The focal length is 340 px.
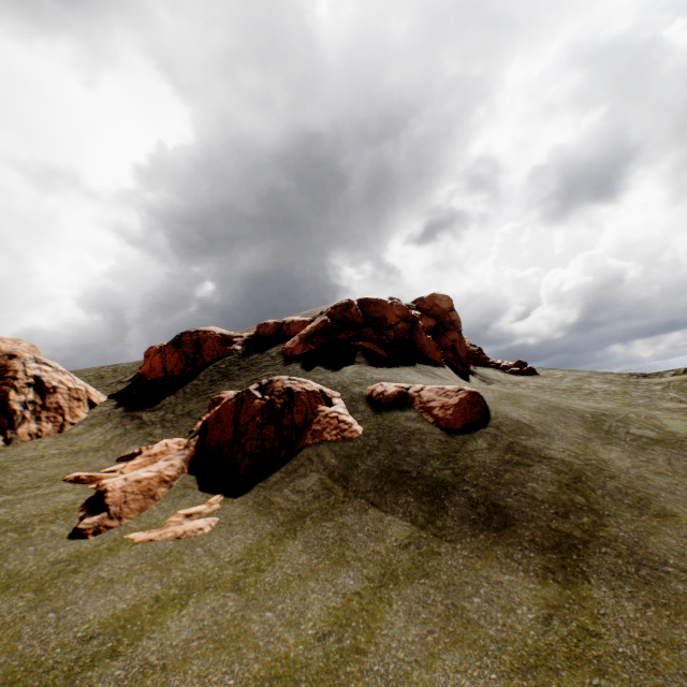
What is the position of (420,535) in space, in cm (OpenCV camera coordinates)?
(203, 506, 907)

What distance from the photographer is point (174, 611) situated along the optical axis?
7043mm

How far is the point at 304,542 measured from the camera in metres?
9.23

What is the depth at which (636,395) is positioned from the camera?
82.6 feet

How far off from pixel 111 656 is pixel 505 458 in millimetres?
10727

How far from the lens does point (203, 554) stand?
351 inches

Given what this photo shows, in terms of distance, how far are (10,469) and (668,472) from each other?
24186 millimetres

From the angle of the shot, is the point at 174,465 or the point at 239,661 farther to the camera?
the point at 174,465

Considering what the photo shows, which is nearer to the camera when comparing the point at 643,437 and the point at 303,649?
the point at 303,649

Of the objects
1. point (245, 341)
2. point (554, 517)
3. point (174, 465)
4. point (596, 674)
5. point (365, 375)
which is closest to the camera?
point (596, 674)

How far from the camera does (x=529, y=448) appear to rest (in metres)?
11.5

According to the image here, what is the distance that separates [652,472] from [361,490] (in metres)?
9.38

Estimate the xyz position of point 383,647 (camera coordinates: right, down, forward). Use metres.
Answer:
(0.73, 5.53, 6.25)

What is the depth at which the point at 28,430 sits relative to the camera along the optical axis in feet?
57.6

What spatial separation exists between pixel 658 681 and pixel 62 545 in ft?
42.9

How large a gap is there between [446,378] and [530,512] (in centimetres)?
1258

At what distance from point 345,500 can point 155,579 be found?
519 centimetres

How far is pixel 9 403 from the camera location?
56.4 ft

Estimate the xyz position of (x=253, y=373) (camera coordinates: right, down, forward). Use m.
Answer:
(-5.53, 1.82, 21.19)

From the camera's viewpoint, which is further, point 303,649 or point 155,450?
point 155,450

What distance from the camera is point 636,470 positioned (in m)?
11.0

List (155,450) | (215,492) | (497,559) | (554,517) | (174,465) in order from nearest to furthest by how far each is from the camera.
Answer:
(497,559)
(554,517)
(215,492)
(174,465)
(155,450)

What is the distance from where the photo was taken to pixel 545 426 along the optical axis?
1318 cm
